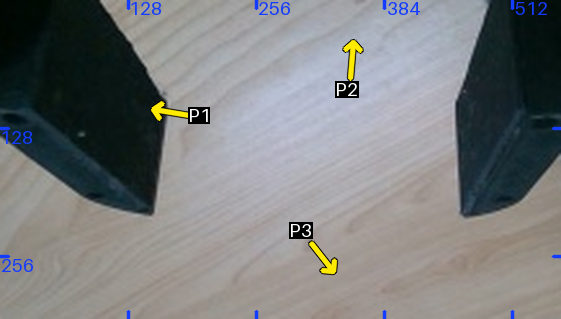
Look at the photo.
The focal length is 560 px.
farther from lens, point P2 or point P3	point P3
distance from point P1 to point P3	10.9 inches
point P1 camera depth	4.2 inches
